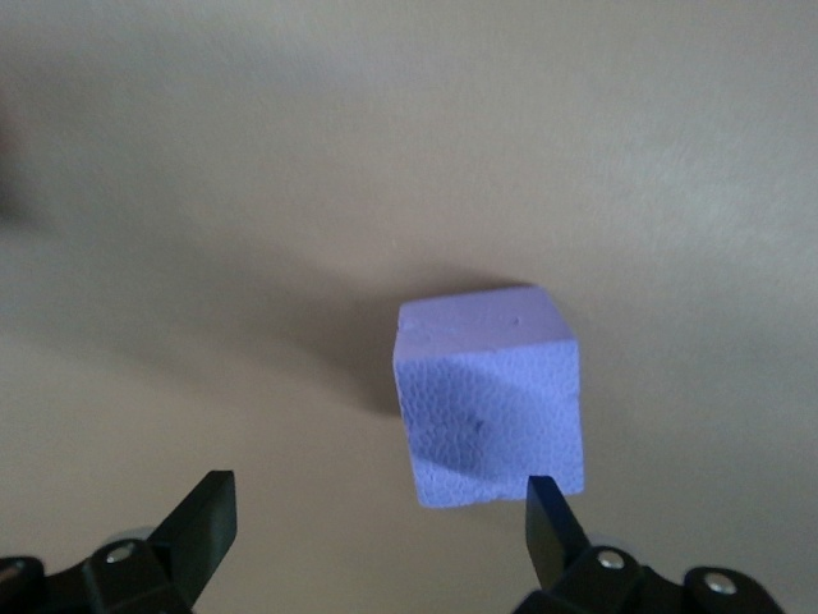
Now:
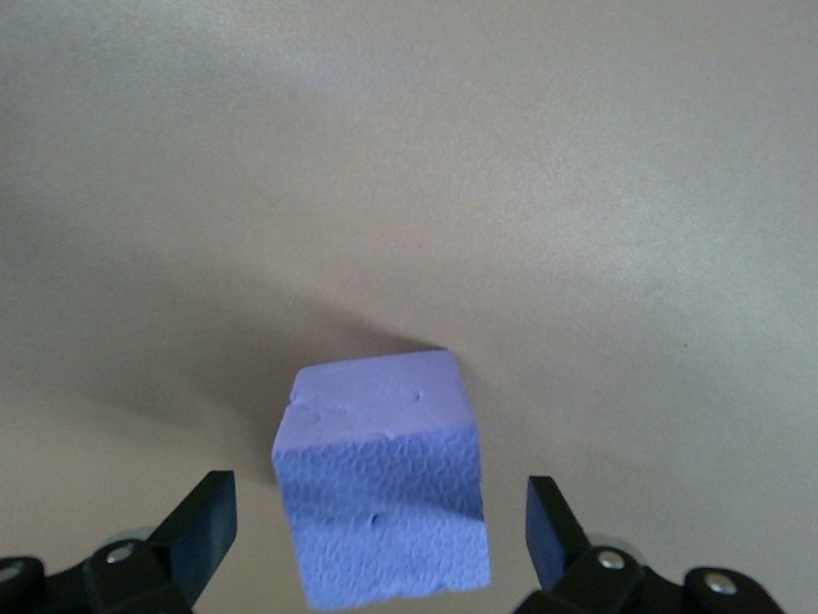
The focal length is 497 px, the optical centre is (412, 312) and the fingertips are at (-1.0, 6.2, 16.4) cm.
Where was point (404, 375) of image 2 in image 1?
[501, 305]
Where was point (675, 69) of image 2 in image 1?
out of view
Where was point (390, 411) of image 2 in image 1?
[493, 332]
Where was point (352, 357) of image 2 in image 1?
[450, 294]
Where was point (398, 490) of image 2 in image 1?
[503, 399]
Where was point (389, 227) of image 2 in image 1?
[484, 171]
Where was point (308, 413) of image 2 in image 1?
[418, 335]
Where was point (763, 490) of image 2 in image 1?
out of view
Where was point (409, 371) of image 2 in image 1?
[506, 302]
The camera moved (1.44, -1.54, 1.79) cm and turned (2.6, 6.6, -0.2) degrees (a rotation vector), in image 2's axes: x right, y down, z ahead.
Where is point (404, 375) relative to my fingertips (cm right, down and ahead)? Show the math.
In image 1: (501, 305)
Lens distortion: small
Corrected for the turn = (501, 305) rotated by (-2.6, -6.6, 0.2) degrees = (443, 328)
Disparity in y = 328 - 375 = -47 px
Pixels from centre = 328 - 312 = 16 px
Depth = (focal length * move down - pixels from centre * move ahead) / disparity = (497 * (-1.54) - 16 * 1.79) / (-47) = (-765.38 - 28.64) / (-47) = -794.02 / (-47) = 16.9 cm
Right of the camera = (x - centre x) * depth / focal length = (404 - 412) * 16.9 / 497 = -0.3 cm
Down from the camera = (y - centre y) * depth / focal length = (375 - 312) * 16.9 / 497 = 2.1 cm
From the fingertips = (right, down, depth) - fingertips = (-0.3, 2.1, 16.9) - (-1.0, 6.2, 16.4) = (0.7, -4.1, 0.5) cm
Would the fingertips close on that exact spot? no
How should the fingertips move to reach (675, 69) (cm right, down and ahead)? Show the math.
In image 1: out of view, so can't triangulate
Depth: about 16.7 cm
Right of the camera = (x - centre x) * depth / focal length = (675 - 412) * 16.7 / 497 = 8.8 cm
Down from the camera = (y - centre y) * depth / focal length = (69 - 312) * 16.7 / 497 = -8.2 cm
From the fingertips = (right, down, depth) - fingertips = (8.8, -8.2, 16.7) - (-1.0, 6.2, 16.4) = (9.8, -14.4, 0.3) cm
Would the fingertips close on that exact spot? no
